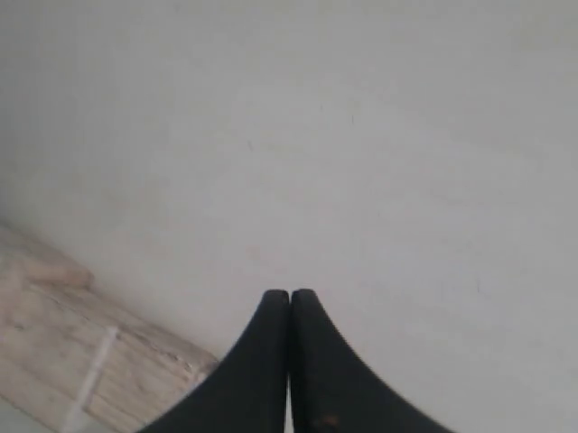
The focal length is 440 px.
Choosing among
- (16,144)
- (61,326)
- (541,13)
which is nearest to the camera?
(61,326)

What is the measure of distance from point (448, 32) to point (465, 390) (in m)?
0.237

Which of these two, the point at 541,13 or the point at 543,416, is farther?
the point at 541,13

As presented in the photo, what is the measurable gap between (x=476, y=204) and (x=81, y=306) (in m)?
0.247

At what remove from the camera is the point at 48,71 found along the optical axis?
0.364 m

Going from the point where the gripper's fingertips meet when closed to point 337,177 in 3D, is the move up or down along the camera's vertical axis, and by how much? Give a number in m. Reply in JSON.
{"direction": "up", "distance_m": 0.047}

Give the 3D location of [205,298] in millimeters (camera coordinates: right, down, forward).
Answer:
(-56, 68, 304)

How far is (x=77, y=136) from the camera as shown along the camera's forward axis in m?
0.348

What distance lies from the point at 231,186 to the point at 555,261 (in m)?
0.214

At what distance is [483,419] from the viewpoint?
26.1 cm

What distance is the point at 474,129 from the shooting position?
301 mm

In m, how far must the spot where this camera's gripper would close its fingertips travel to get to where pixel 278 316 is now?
0.022

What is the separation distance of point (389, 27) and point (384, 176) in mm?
112

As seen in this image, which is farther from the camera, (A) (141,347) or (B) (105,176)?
(B) (105,176)

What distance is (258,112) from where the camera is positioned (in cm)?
32.7

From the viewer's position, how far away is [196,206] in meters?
0.319

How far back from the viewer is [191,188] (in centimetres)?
32.3

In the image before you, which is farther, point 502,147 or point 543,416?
point 502,147

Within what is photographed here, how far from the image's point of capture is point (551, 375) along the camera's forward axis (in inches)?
10.28

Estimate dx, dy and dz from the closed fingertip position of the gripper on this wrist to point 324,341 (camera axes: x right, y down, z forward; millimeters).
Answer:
(8, -3, -31)

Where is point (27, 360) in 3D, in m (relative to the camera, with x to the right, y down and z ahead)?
(-0.146, 0.091, 0.252)

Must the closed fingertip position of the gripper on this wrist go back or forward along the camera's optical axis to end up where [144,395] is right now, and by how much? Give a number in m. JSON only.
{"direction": "forward", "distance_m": 0.128}

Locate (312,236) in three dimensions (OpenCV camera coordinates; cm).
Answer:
(1.7, 2.6, 30.2)

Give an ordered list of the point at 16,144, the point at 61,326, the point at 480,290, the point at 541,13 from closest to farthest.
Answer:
1. the point at 61,326
2. the point at 480,290
3. the point at 541,13
4. the point at 16,144

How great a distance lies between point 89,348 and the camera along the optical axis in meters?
0.243

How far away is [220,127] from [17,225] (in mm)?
173
